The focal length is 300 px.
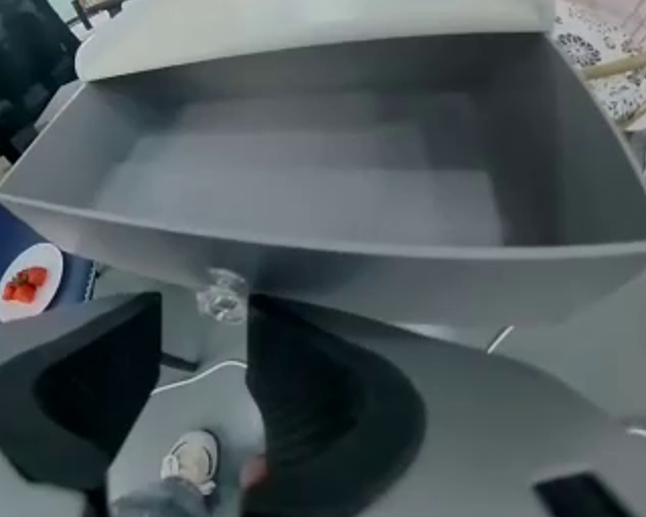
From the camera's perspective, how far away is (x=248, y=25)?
0.356 ft

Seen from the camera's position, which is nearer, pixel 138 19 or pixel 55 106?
pixel 138 19

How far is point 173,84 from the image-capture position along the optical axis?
0.17 m

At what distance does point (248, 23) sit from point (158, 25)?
7.2 centimetres

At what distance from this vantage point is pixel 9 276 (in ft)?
1.21

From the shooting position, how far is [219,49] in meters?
0.10

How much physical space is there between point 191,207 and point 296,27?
10.0 cm

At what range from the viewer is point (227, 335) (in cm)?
79.5

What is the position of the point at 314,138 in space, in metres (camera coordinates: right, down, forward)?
(-0.002, -0.062, 0.157)

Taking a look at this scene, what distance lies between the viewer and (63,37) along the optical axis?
57.1 cm

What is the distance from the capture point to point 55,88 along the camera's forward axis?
62.0 cm

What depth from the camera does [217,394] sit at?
28.96 inches

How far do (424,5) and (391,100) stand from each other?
6.5cm

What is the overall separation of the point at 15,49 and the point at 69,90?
0.907ft

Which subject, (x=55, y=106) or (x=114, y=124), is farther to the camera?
(x=55, y=106)

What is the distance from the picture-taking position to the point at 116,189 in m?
0.15

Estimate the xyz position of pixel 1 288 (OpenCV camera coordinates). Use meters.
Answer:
(-0.530, 0.107, 0.360)

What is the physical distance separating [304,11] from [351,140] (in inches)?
2.69

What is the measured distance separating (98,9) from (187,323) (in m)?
1.02

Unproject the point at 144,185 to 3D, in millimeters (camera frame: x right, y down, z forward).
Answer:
(-102, -38, 154)
